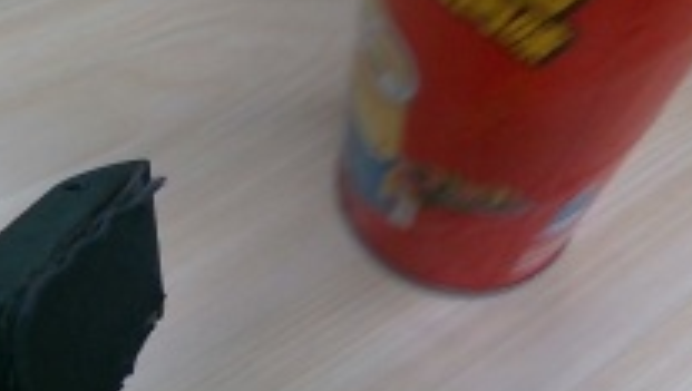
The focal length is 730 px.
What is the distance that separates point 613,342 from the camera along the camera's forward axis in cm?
19.0

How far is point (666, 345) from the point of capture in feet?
0.627

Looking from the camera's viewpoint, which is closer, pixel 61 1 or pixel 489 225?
pixel 489 225

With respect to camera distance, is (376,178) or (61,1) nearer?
(376,178)

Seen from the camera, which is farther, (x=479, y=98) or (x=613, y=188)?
(x=613, y=188)

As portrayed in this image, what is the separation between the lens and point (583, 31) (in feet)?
0.357

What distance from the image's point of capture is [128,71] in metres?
0.223

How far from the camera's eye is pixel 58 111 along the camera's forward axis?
0.704ft

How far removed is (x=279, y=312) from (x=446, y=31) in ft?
0.316

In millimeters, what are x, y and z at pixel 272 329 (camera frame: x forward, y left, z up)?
(187, 18, -34)

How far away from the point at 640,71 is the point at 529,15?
0.076 ft

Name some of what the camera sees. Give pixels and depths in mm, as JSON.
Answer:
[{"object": "can", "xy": [539, 18], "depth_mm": 109}]

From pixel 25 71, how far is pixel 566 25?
17.2cm

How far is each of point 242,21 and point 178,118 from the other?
42 millimetres

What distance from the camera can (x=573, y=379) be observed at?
18.5 cm

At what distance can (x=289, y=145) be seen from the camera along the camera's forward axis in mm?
214

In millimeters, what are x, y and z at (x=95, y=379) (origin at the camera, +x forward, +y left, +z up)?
(80, 27, -20)

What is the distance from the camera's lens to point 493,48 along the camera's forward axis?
0.118 m
